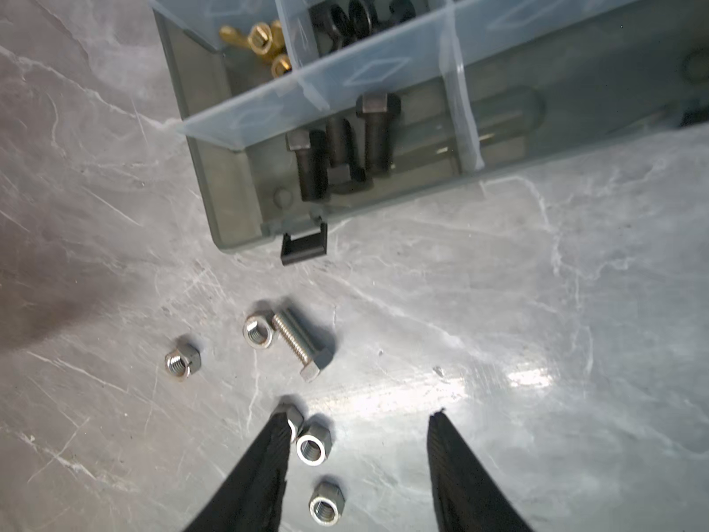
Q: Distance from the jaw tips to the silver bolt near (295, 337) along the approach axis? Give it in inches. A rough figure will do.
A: Around 4 inches forward.
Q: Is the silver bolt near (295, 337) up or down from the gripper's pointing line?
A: You'd move down.
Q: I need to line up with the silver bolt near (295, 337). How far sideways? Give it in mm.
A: That's 47 millimetres left.
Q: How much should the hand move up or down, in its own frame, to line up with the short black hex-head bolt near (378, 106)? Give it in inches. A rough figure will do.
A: It's 3 inches up in the gripper's frame.
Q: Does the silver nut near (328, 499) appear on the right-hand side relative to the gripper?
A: Nope.
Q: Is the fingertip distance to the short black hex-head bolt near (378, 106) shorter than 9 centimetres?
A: Nope.
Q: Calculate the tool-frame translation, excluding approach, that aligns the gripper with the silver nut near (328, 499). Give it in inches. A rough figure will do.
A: The gripper should go 1 inch left and 6 inches down.
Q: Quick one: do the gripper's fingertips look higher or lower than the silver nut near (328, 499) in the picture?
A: The gripper's fingertips are higher in the picture.
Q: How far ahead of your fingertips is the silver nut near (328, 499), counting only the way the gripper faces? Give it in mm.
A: 63 millimetres.
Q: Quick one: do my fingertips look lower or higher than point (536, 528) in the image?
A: The fingertips are higher in the image.
